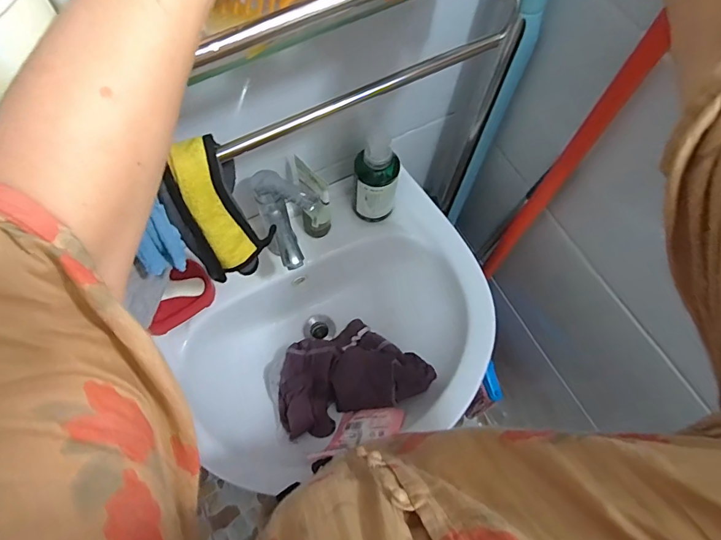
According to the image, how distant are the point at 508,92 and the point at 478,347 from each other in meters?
0.378

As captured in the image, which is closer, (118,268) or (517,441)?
(118,268)

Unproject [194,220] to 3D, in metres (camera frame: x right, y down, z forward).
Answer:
(-0.163, -0.048, 0.425)

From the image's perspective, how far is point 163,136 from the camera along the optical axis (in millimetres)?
208

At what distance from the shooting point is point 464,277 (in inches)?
30.42

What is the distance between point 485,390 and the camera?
3.424 feet

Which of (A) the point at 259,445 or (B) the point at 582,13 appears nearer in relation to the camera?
(B) the point at 582,13

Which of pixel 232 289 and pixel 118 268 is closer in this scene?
pixel 118 268

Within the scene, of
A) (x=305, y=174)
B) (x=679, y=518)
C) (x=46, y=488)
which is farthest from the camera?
(x=305, y=174)

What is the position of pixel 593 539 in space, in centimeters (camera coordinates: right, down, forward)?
(10.8, 12.6, 22.6)

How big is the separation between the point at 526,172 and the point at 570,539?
0.648m

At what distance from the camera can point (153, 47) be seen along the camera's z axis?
188 millimetres

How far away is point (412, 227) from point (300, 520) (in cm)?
60.0

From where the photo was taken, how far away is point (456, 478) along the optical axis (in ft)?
1.026

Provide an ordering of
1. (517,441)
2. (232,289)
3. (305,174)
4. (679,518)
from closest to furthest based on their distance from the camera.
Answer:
(679,518), (517,441), (305,174), (232,289)

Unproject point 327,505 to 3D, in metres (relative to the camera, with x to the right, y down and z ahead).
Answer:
(-0.022, 0.151, 0.291)

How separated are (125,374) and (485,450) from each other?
234 millimetres

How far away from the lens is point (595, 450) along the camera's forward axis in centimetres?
24.4

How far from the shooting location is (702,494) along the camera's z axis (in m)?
0.192

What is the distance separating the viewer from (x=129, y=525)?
0.513 ft

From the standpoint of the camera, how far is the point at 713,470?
0.643 feet

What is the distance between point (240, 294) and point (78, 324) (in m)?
0.599

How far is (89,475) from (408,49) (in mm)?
632
